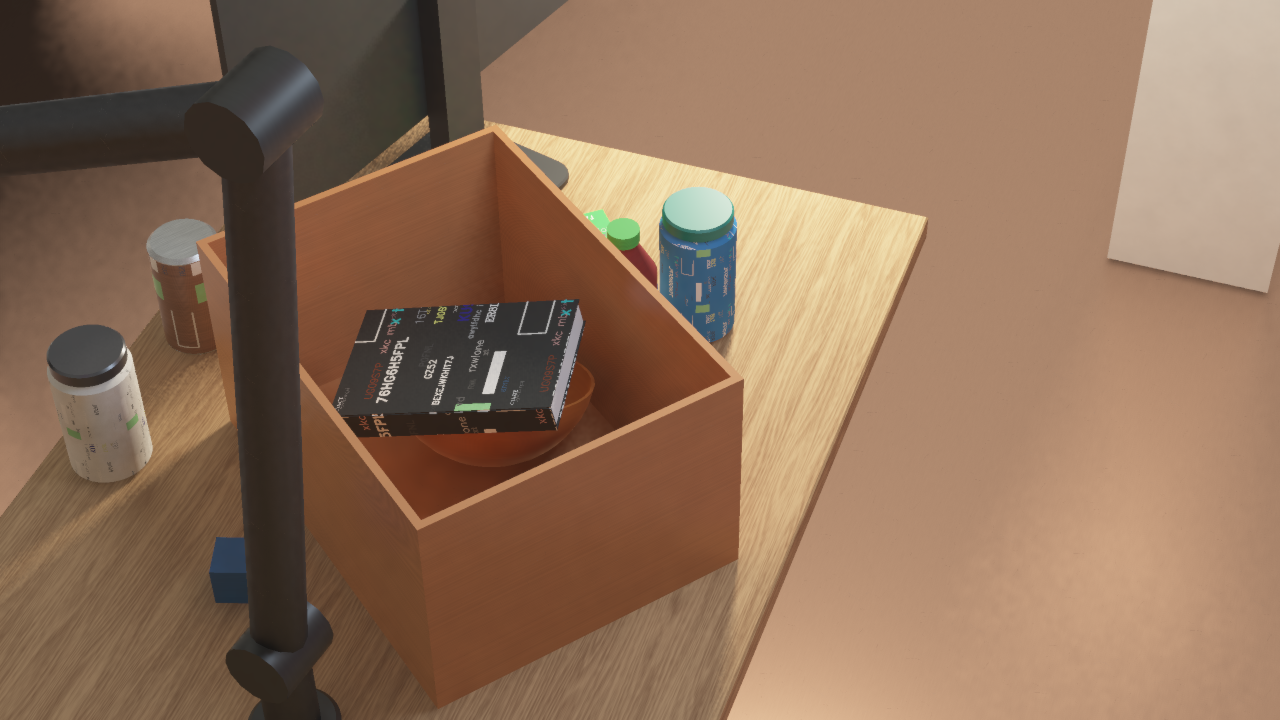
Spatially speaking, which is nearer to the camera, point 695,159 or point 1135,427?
point 1135,427

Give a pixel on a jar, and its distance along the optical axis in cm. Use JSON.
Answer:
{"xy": [699, 258], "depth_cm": 207.8}

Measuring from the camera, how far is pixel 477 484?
2026 millimetres

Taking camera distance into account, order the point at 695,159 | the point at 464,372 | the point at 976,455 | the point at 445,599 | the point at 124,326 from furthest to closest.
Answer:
the point at 695,159 → the point at 124,326 → the point at 976,455 → the point at 464,372 → the point at 445,599

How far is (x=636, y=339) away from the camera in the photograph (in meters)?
1.949

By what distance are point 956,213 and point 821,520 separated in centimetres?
70.1

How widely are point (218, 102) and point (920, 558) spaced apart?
6.198ft

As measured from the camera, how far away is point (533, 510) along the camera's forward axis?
5.775ft

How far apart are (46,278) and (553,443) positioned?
5.641 ft

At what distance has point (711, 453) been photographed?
1.847 metres

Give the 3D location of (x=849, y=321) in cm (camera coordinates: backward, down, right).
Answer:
(-218.3, -3.7, 20.4)

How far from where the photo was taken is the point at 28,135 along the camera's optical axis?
54.39 inches

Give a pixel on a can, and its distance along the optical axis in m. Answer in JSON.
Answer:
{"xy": [181, 285], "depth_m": 2.090}

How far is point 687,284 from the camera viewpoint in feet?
6.896

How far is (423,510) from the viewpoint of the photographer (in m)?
2.004

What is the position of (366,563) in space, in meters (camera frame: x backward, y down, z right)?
(-1.864, 0.169, -0.227)

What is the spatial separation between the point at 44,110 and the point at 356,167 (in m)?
0.767

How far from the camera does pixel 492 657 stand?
6.058 ft

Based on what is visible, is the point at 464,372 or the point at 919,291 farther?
the point at 919,291
